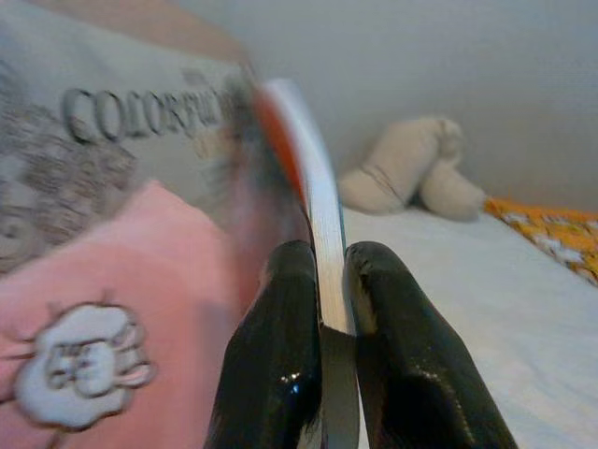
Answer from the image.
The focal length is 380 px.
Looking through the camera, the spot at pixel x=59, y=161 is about 0.40 m away.
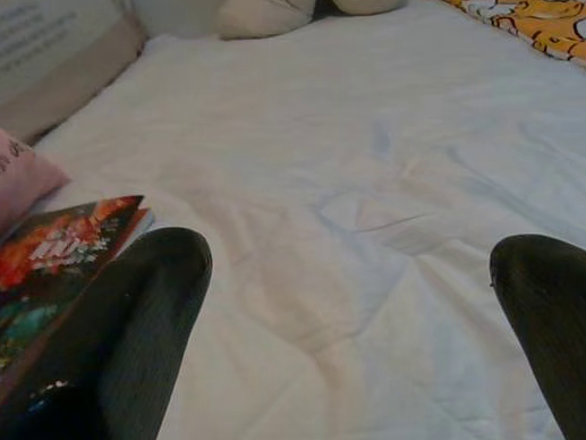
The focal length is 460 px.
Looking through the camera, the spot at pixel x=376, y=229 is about 0.38 m away.
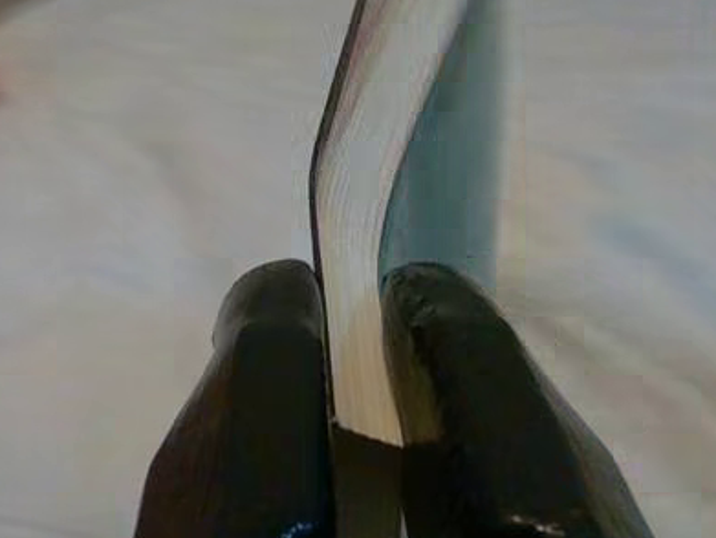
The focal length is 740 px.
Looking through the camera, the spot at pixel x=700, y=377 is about 0.31 m away.
